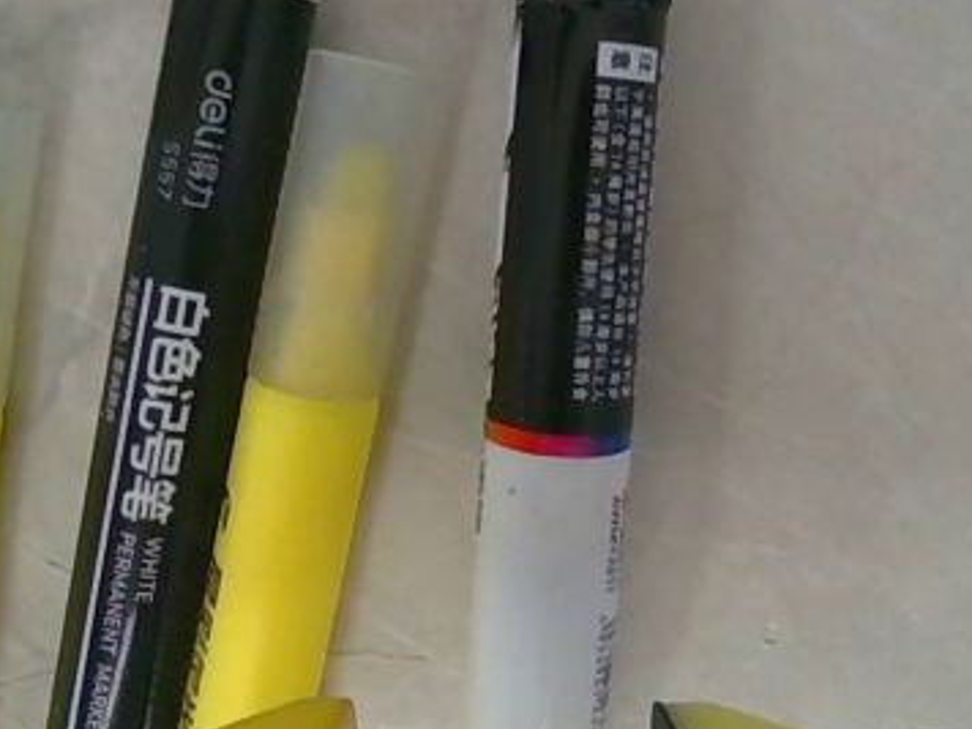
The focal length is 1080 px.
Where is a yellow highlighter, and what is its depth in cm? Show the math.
Location: (367, 143)
Edges: (247, 389), (378, 415)
Apparent size = √((378 − 247)² + (415 − 389)²) = 134 px
True size ≈ 1.5 cm
Depth = focal length × true size / apparent size = 1080 × 1.5 / 134 = 12.1 cm
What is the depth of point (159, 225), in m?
0.111
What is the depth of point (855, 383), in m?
0.117
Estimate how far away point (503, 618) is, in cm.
11.4
